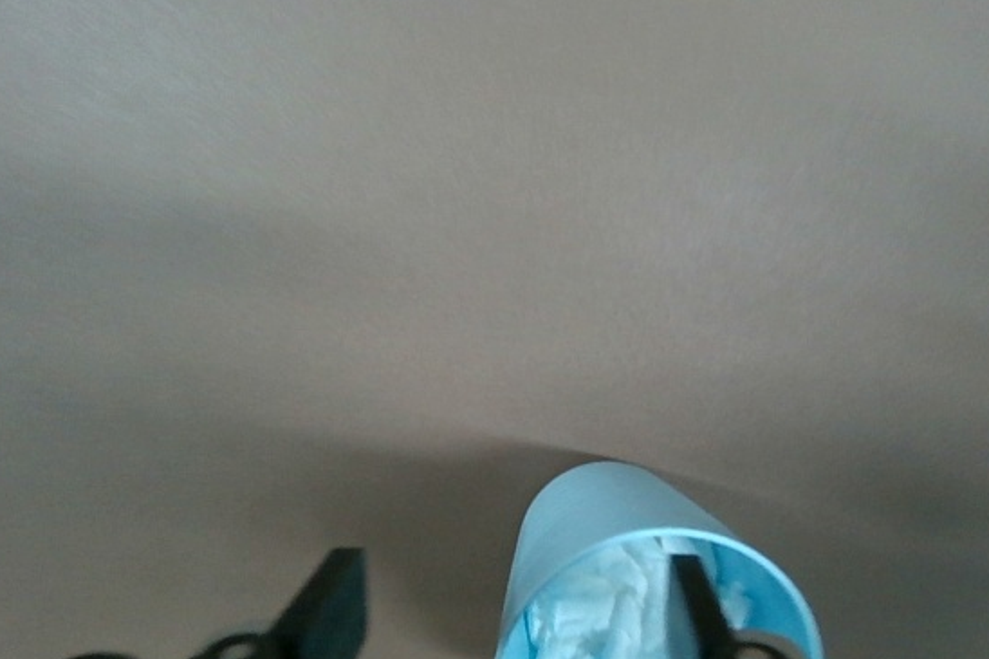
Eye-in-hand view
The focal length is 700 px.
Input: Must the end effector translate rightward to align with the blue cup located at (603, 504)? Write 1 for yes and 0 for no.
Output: 1
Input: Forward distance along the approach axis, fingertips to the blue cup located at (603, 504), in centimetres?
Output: 2.1
